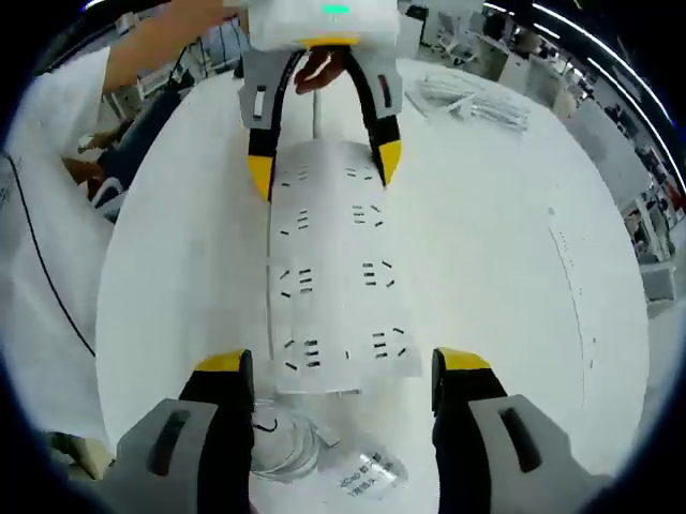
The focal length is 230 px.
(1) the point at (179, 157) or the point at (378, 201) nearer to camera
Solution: the point at (378, 201)
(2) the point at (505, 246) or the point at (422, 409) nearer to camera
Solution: the point at (422, 409)
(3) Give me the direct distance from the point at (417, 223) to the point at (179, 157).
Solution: about 31.2 cm
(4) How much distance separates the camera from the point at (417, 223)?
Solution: about 19.1 cm
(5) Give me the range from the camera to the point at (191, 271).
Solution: about 16.9 cm
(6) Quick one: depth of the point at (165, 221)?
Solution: about 19.0 cm
